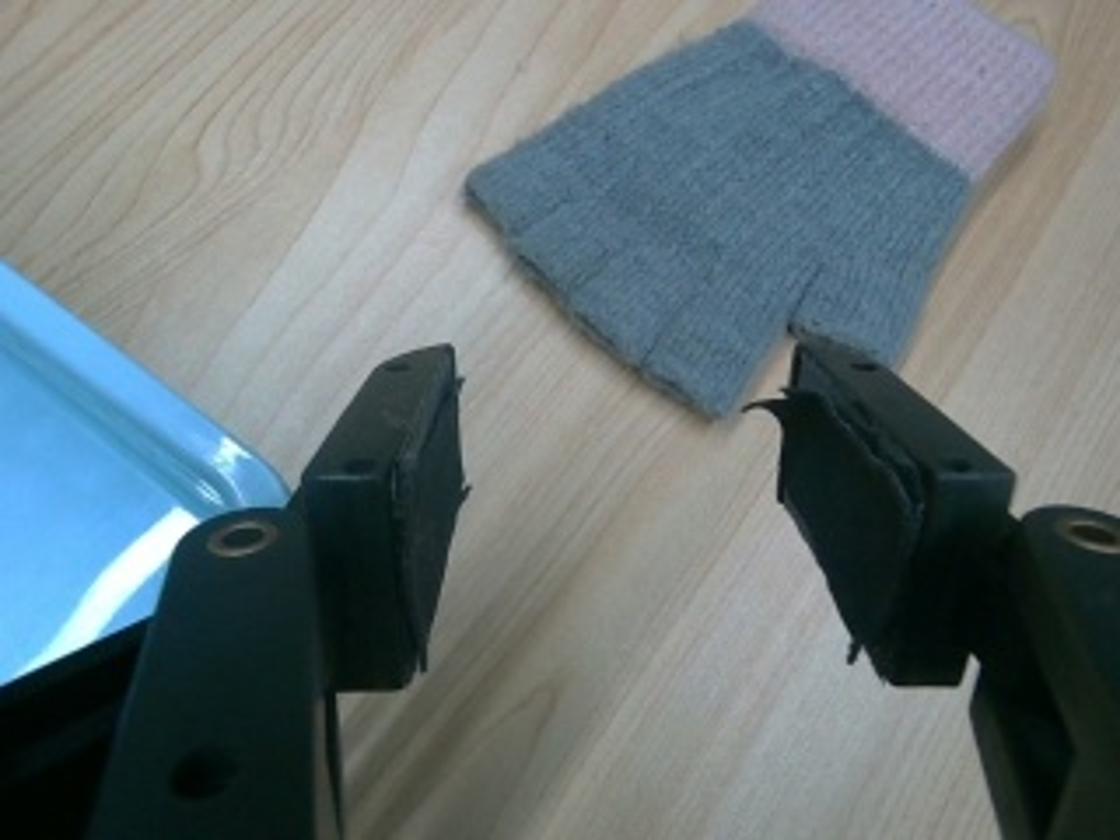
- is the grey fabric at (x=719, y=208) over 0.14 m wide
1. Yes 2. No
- 2. No
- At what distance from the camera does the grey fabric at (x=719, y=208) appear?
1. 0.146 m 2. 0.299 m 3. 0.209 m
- 3. 0.209 m
